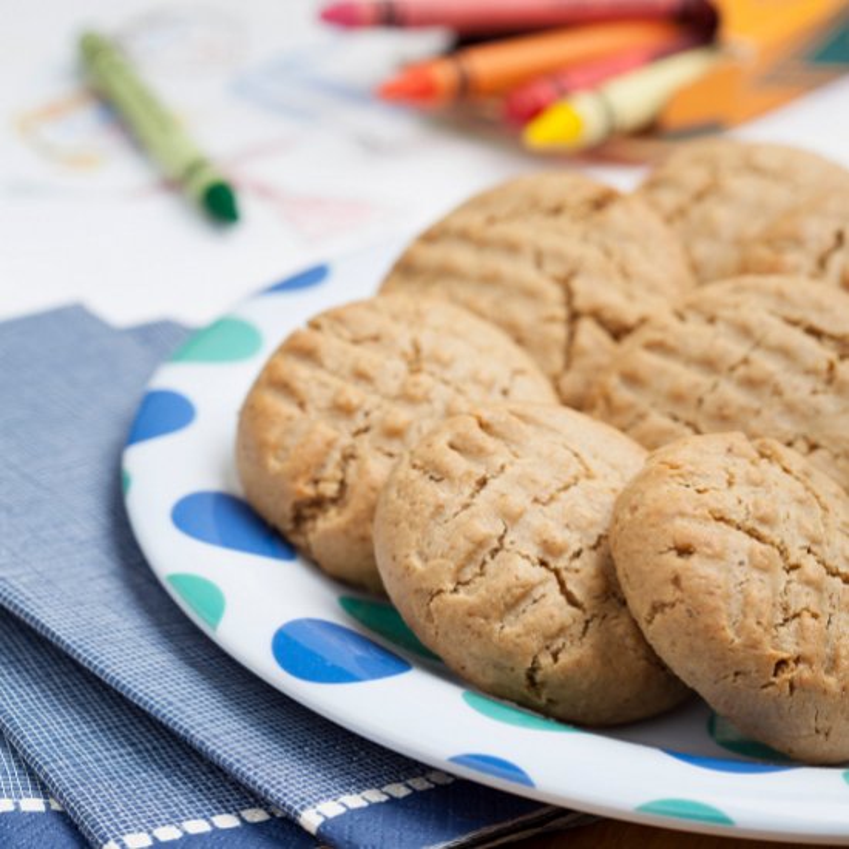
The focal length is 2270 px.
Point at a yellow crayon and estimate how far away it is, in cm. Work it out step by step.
Position in the image: (616, 104)
Opposite edges: (528, 145), (720, 54)
Span in pixels = √((720 - 528)² + (145 - 54)²) = 212 px
True span ≈ 5.6 cm
Depth = focal length · true span / span in pixels = 2270 · 5.6 / 212 = 60.0 cm
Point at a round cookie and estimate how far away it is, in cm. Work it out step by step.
Position in the image: (363, 414)
Opposite edges: (258, 510), (471, 315)
Span in pixels = √((471 - 258)² + (510 - 315)²) = 289 px
True span ≈ 5.6 cm
Depth = focal length · true span / span in pixels = 2270 · 5.6 / 289 = 44.0 cm
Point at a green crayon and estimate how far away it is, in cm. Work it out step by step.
Position in the image: (156, 128)
Opposite edges: (82, 36), (232, 221)
Span in pixels = √((232 - 82)² + (221 - 36)²) = 238 px
True span ≈ 6.5 cm
Depth = focal length · true span / span in pixels = 2270 · 6.5 / 238 = 62.0 cm
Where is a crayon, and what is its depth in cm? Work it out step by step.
Position in the image: (519, 60)
Opposite edges: (377, 91), (676, 27)
Span in pixels = √((676 - 377)² + (91 - 27)²) = 306 px
True span ≈ 8.4 cm
Depth = focal length · true span / span in pixels = 2270 · 8.4 / 306 = 62.3 cm
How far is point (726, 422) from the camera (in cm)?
42.7
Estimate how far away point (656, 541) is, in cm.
39.4
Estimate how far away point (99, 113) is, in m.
0.649
